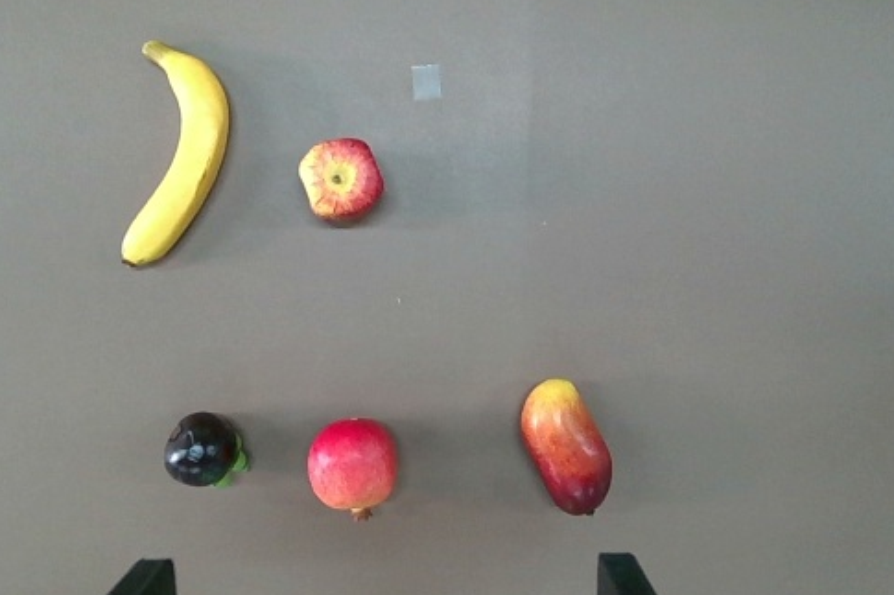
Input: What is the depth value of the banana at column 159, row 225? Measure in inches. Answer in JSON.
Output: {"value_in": 23.5}
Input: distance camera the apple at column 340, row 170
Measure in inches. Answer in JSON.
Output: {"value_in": 22.3}
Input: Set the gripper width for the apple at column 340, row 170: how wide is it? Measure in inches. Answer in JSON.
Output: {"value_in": 2.4}
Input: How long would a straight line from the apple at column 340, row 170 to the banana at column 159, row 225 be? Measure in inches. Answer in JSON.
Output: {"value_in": 6.4}
